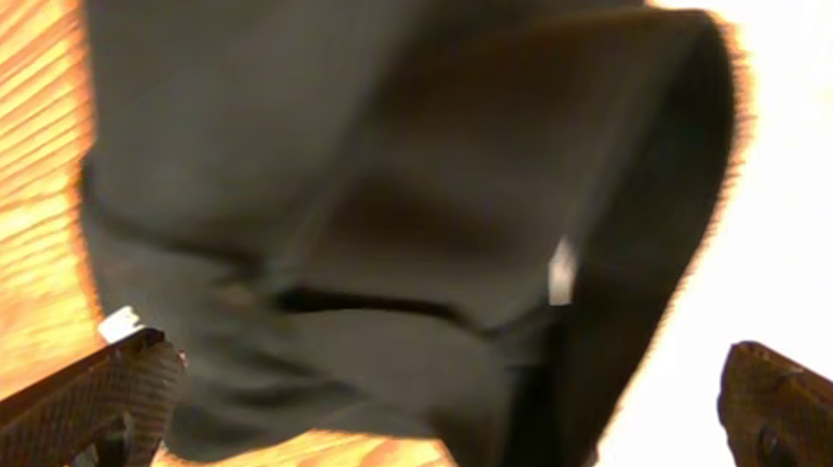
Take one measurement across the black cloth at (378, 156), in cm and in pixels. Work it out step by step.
Physical span: about 24.5 cm
Edge pixels: (87, 156), (727, 156)
Span in the image = 727 - 87 = 640 px
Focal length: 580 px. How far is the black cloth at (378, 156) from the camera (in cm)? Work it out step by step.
Distance = focal length * physical span / span in the image = 580 * 24.5 / 640 = 22.2 cm
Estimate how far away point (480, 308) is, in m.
0.218
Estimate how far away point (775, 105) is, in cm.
20.3
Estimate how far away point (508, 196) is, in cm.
20.7
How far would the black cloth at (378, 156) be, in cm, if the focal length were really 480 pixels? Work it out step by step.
Distance = focal length * physical span / span in the image = 480 * 24.5 / 640 = 18.4 cm
